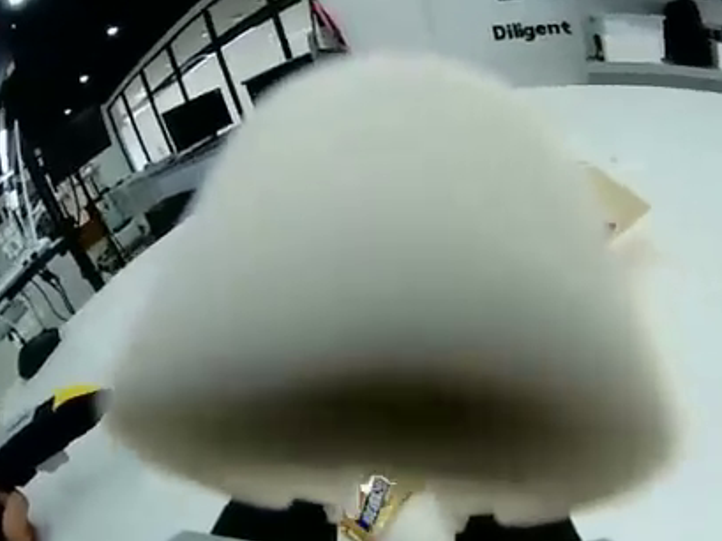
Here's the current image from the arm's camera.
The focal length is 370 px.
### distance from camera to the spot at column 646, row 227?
Around 8.8 in

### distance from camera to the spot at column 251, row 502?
Around 2.7 in

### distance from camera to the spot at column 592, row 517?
Around 3.8 in

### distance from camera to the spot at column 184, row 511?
Around 6.1 in

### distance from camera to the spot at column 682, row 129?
Around 14.1 in

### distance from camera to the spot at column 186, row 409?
Around 2.1 in

